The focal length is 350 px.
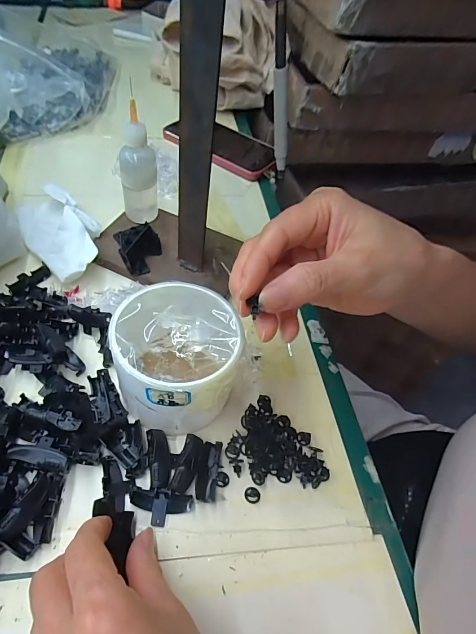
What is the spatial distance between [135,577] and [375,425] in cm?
38.5

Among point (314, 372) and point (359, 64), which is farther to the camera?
point (359, 64)

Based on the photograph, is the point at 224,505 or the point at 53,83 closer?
the point at 224,505

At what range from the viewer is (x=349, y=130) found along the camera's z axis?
0.584 metres

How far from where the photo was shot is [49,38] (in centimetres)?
58.8

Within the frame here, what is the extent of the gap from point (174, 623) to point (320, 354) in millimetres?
241

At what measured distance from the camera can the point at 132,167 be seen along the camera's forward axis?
342 millimetres

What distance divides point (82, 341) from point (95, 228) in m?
0.128

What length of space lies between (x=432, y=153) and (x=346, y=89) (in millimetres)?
237

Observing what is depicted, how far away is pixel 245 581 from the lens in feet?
0.622

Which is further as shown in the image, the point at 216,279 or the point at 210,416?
the point at 216,279

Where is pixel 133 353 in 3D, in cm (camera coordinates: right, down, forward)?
(-6.6, 2.5, 20.2)

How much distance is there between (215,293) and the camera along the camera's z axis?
0.248 metres

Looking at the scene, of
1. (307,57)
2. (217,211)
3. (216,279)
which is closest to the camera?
(216,279)

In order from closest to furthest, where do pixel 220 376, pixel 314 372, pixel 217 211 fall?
pixel 220 376, pixel 314 372, pixel 217 211

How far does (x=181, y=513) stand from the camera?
0.207m

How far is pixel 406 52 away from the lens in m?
0.523

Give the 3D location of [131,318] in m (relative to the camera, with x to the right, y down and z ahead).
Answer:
(-0.072, 0.004, 0.221)

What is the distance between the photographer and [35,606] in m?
0.120

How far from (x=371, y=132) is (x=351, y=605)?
0.599 meters

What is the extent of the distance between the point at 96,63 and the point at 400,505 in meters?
0.739

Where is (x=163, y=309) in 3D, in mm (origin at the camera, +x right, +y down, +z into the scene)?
(-53, -2, 233)

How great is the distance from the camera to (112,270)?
34.4 cm
